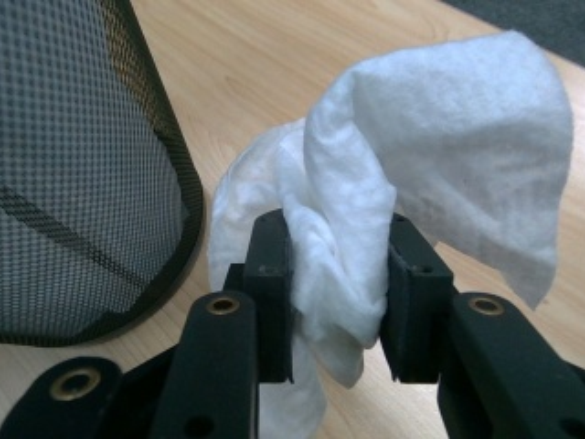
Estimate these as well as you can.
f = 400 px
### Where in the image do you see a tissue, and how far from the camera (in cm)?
(419, 156), 9.3 cm

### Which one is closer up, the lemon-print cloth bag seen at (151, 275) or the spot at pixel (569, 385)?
I can't find the lemon-print cloth bag in this picture.

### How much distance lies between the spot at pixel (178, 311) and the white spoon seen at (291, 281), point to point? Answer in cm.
I can't find the white spoon in this picture.

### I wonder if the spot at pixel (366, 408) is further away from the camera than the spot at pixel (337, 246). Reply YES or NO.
YES

